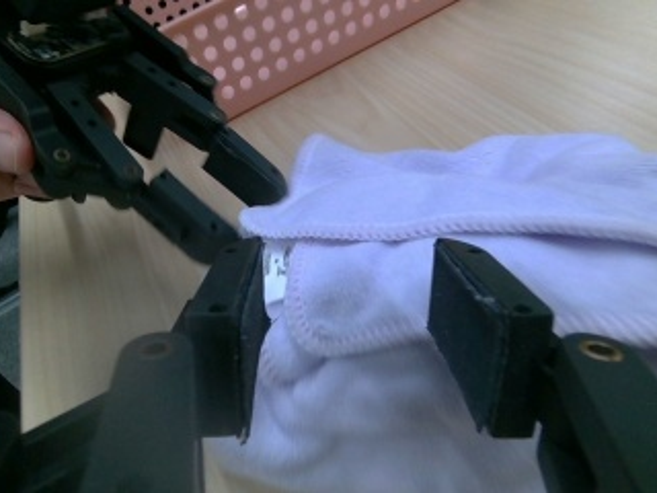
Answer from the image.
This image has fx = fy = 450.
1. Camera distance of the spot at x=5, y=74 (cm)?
16.3
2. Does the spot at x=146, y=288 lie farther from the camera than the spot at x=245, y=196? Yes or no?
yes
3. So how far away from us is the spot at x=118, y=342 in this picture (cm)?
23.2
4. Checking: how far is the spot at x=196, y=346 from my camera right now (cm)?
7.1
